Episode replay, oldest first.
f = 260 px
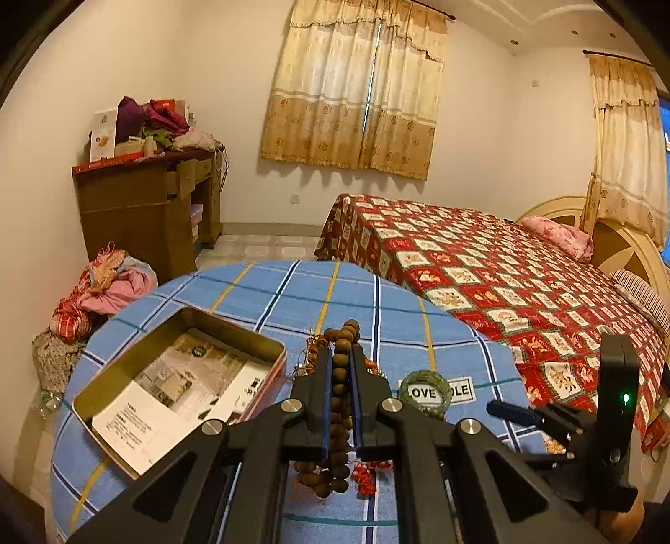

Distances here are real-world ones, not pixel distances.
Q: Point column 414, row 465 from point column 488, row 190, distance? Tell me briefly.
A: Around 2.98 meters, point to point.
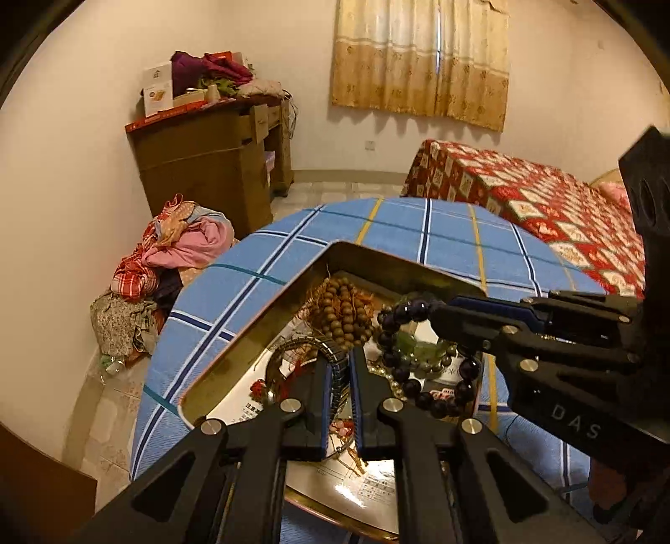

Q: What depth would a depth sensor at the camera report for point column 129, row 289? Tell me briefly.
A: 0.74 meters, roughly.
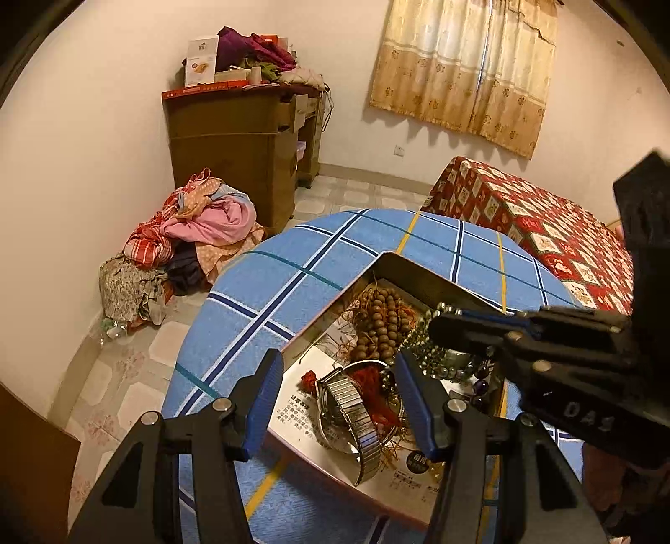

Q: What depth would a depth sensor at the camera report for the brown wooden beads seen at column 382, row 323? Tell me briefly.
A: About 0.21 meters.
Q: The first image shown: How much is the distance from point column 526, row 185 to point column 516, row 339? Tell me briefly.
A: Approximately 2.44 meters.
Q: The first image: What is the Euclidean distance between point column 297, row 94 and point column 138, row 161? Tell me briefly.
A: Approximately 1.43 meters.
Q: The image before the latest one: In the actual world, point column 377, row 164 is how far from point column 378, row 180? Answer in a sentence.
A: My estimate is 0.14 meters.
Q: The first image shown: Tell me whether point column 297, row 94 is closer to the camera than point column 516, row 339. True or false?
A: False.
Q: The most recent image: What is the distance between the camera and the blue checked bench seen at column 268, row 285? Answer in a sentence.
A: I'd say 0.25 meters.
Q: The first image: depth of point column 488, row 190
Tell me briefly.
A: 2.30 meters.
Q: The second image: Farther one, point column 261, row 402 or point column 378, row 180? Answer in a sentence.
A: Point column 378, row 180 sits farther back.
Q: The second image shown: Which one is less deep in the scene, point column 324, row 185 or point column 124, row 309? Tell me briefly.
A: Point column 124, row 309, I think.
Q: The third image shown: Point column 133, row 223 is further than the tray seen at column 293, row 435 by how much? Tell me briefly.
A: 0.68 meters behind.
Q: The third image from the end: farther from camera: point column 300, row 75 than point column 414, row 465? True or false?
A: True.
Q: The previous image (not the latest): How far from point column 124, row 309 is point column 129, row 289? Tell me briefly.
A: Approximately 0.08 meters.
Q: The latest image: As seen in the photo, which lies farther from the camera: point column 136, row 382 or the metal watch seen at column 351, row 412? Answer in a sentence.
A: Point column 136, row 382 is further.
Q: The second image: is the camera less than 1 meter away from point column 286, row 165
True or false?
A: False.
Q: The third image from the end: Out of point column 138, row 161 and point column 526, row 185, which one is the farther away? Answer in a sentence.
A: That's point column 526, row 185.
